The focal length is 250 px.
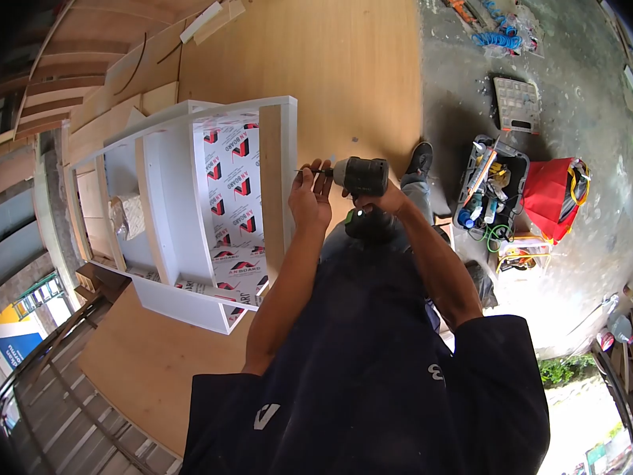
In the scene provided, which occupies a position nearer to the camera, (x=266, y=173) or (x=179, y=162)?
(x=266, y=173)

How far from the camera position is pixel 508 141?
0.91m

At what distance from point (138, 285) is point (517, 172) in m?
1.74

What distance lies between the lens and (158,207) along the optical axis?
636mm

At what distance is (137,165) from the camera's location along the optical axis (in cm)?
58.1

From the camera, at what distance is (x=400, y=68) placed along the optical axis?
92.6 cm

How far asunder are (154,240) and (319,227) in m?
0.59

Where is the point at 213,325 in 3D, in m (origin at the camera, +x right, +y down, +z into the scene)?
(-0.364, 0.301, 0.765)

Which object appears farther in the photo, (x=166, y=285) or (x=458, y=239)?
(x=458, y=239)

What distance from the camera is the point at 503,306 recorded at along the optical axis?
3.642ft

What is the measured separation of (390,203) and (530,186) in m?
1.04

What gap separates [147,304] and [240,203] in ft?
2.49

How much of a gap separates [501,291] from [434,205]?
709 millimetres

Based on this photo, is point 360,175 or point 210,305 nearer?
point 360,175

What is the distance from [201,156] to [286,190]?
1.07m

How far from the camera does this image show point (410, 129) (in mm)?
1021

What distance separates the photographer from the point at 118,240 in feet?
2.40

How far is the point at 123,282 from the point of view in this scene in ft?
5.60

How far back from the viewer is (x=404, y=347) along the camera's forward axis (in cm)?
27.7

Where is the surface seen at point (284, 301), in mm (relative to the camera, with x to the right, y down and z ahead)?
(-52, 102, 382)

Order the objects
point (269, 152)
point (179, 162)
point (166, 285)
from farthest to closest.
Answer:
point (166, 285)
point (179, 162)
point (269, 152)

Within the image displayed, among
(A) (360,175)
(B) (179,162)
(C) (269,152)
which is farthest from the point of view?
(B) (179,162)

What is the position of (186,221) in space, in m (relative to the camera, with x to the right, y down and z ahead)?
(-0.388, -0.051, 0.658)
